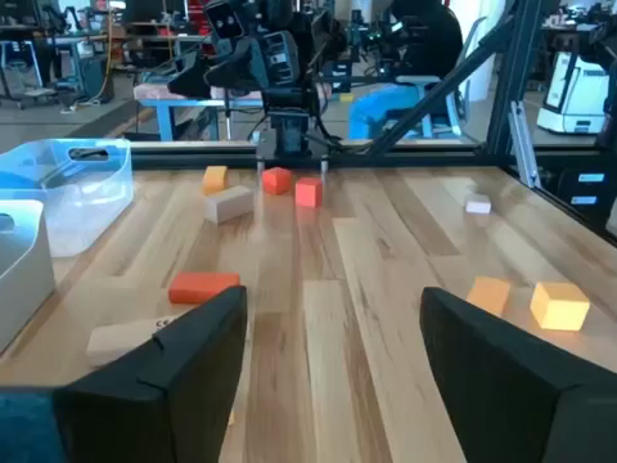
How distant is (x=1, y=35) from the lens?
3621mm

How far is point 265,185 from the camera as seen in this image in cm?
60.0

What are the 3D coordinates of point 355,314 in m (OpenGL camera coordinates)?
(0.040, -0.071, -0.357)

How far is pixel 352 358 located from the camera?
12.17 inches

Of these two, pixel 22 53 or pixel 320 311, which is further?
pixel 22 53

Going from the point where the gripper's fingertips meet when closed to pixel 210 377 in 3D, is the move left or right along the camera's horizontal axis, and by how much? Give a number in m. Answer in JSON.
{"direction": "left", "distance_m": 0.027}

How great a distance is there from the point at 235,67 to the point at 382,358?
38.2cm

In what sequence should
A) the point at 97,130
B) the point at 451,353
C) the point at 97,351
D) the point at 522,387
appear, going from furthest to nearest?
the point at 97,130
the point at 97,351
the point at 451,353
the point at 522,387

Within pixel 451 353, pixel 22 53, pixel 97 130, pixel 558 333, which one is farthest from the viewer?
pixel 22 53

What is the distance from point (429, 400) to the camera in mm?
275

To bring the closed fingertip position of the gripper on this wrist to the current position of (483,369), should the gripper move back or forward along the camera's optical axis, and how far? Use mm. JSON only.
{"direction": "back", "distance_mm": 33}

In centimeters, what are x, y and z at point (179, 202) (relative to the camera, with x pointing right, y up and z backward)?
(-17.8, 4.0, -57.3)

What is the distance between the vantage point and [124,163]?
20.82 inches

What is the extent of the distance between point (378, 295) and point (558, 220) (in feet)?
0.99

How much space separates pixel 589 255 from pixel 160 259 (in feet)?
1.51

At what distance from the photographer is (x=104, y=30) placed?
3687 mm

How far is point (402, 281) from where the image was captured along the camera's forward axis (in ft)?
1.32

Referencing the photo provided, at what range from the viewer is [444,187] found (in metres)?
0.63

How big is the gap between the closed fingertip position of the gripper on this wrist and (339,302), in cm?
26.7

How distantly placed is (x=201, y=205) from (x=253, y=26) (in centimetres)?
23.7

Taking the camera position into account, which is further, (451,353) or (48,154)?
(48,154)

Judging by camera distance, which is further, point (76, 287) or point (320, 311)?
point (76, 287)

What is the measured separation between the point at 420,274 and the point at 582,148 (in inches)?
21.35

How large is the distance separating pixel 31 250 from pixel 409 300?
0.32 m

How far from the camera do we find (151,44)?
3.64 m

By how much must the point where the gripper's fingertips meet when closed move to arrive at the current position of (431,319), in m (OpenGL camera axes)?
(0.020, -0.001, 0.010)

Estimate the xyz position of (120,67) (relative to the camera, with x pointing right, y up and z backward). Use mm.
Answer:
(-1708, 1486, -3748)
